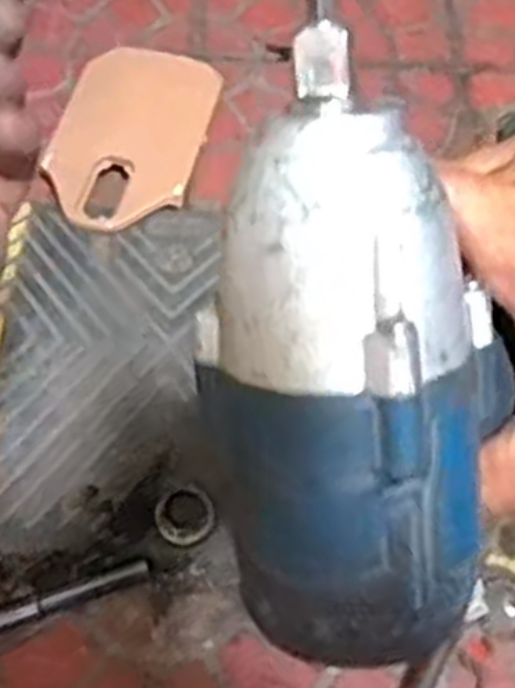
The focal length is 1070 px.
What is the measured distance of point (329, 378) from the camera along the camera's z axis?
228 millimetres

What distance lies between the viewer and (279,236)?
224 mm

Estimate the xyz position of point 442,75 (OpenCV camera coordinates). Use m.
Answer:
(0.171, -0.248, 0.975)

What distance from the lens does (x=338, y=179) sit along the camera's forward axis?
22.3 cm

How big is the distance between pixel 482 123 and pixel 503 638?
0.46m

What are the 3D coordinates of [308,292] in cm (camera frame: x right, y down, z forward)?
(1.1, -1.1, 22.5)

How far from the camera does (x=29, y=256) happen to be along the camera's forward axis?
819mm

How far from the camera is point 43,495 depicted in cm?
72.9

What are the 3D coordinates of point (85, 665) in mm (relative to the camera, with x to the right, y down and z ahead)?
(-104, 191, 665)

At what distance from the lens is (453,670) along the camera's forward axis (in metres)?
0.69

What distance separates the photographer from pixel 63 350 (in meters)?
0.77

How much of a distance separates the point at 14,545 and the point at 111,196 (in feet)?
0.99

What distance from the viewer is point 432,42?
0.98m

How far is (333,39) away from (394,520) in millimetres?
106

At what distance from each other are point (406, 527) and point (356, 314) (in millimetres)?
50

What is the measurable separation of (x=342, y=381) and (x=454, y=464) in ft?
0.11

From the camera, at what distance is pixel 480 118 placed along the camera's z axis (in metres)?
0.95
